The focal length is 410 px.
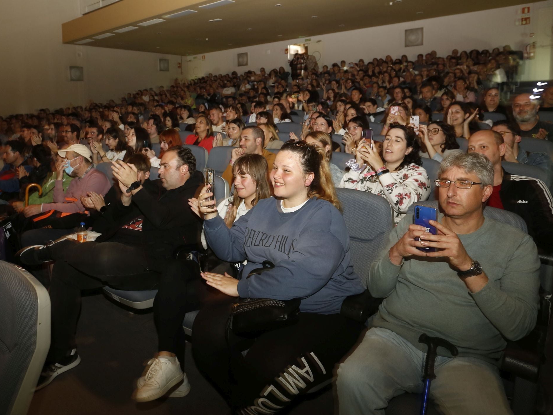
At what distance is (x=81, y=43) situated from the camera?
43.3 feet

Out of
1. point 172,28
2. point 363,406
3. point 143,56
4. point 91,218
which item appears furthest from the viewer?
point 143,56

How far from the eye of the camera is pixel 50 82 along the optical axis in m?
12.9

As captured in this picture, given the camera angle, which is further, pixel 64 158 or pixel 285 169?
pixel 64 158

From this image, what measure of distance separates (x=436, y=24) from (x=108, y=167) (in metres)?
9.52

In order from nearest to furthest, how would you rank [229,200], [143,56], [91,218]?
[229,200], [91,218], [143,56]

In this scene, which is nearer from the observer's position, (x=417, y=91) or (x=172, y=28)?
(x=417, y=91)

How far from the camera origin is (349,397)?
132 centimetres

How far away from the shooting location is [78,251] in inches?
81.7

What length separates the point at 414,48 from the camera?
1049cm

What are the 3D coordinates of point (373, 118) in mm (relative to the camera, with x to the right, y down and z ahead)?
(1418, -1307, 5972)

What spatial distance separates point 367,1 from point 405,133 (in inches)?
273

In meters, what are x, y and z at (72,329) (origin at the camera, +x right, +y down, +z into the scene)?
(-1.03, 0.62, 2.06)

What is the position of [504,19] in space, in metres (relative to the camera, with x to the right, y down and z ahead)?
(4.88, -4.02, 8.76)

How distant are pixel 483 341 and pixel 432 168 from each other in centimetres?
146

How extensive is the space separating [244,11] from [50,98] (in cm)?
751

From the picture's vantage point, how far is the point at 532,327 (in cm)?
132

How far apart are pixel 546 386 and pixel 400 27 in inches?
424

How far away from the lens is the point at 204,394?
6.19 feet

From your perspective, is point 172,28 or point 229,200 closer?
point 229,200

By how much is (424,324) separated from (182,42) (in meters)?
13.8

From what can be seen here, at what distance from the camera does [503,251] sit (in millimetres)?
1397

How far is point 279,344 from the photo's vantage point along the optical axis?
4.75 ft
